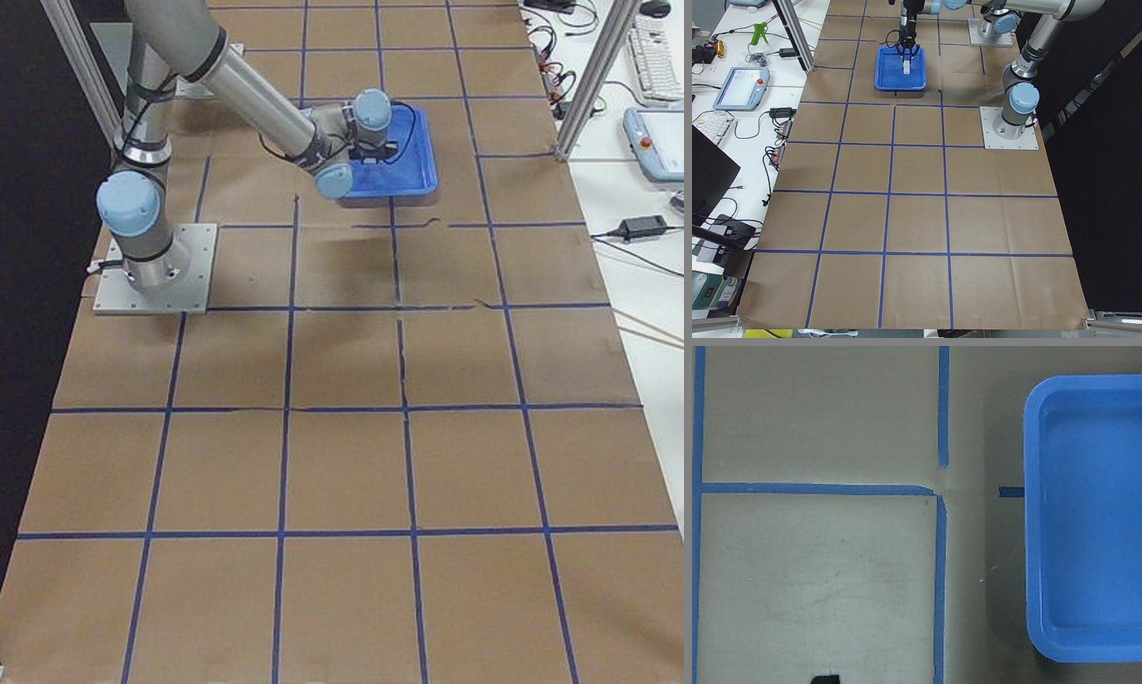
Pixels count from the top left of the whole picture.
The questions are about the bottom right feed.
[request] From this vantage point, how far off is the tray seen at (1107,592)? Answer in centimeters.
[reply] 50.4 centimeters.
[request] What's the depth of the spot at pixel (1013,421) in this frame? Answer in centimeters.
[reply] 51.4 centimeters.
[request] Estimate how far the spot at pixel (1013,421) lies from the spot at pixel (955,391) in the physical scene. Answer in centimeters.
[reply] 6.6 centimeters.
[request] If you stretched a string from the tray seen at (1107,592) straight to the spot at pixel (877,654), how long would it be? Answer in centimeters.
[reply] 23.6 centimeters.
